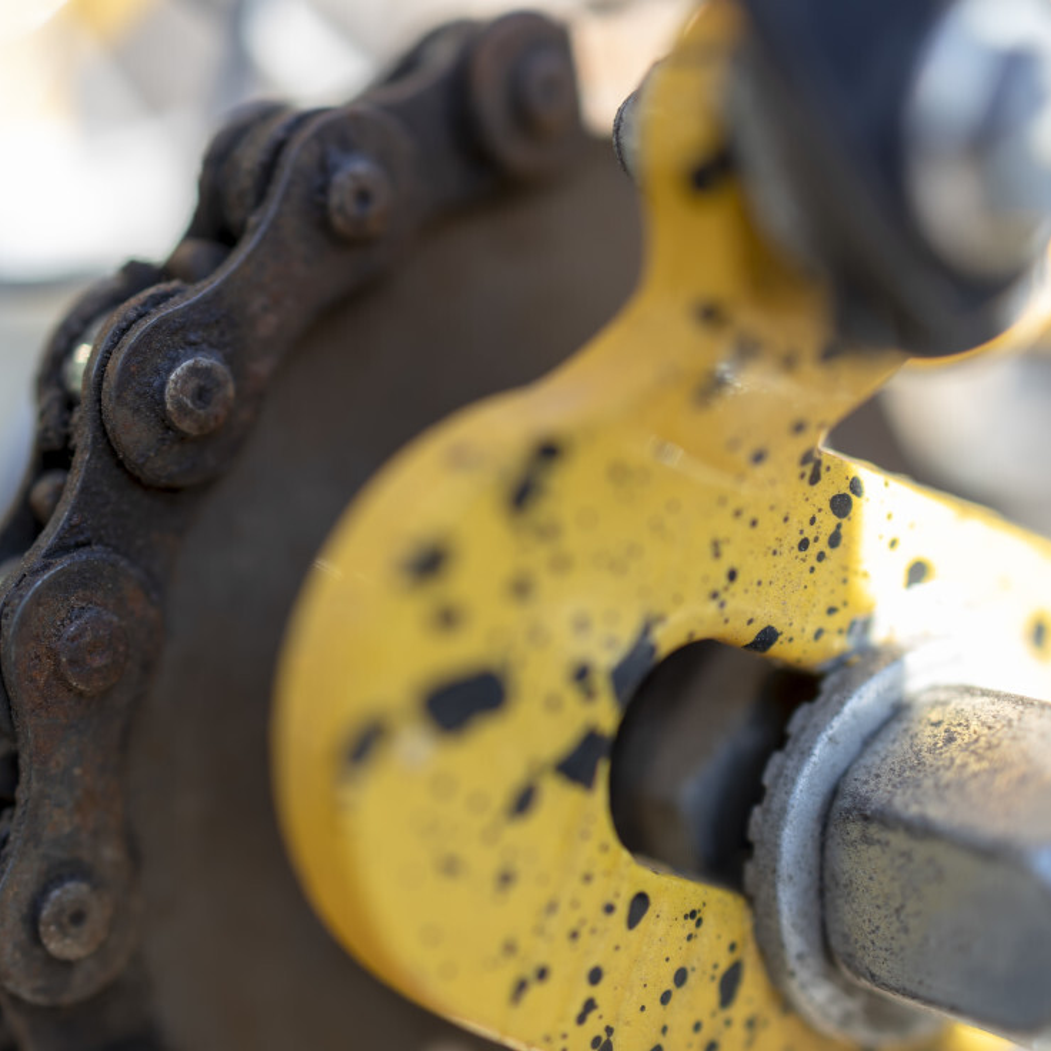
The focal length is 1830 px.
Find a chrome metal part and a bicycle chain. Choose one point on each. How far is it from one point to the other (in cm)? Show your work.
Chrome metal part: at (803, 853), depth ≈ 8.2 cm
Bicycle chain: at (113, 561), depth ≈ 8.5 cm
Gap in the image plane ≈ 3.4 cm
Depth gap = 8.5 − 8.2 = 0.3 cm
Total distance = √(gap in the image plane² + depth gap²) = √(3.4² + 0.3²) = 3.4 cm
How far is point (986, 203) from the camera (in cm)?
5.6
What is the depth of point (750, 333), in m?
0.07
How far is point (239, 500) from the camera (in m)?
0.09
